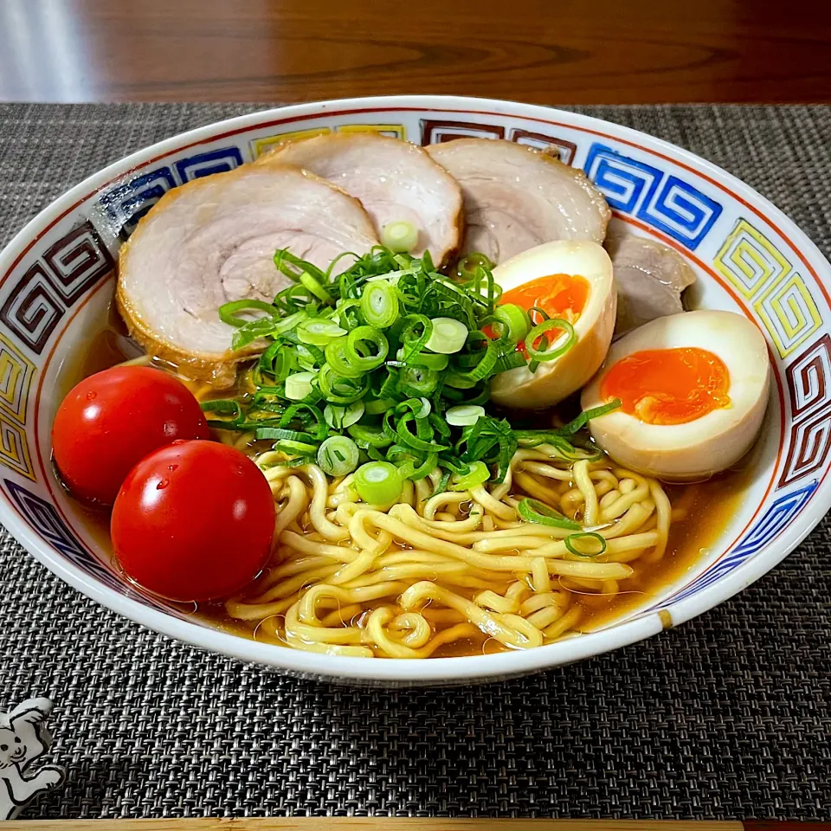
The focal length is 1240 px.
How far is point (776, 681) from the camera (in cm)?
29.7
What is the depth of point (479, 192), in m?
0.37
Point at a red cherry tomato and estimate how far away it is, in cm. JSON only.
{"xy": [193, 521], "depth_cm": 27.8}
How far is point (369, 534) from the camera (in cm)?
31.2
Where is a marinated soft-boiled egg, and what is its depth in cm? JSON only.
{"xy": [682, 395], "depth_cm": 31.6}
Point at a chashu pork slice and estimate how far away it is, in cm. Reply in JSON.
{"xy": [228, 258], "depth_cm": 36.0}
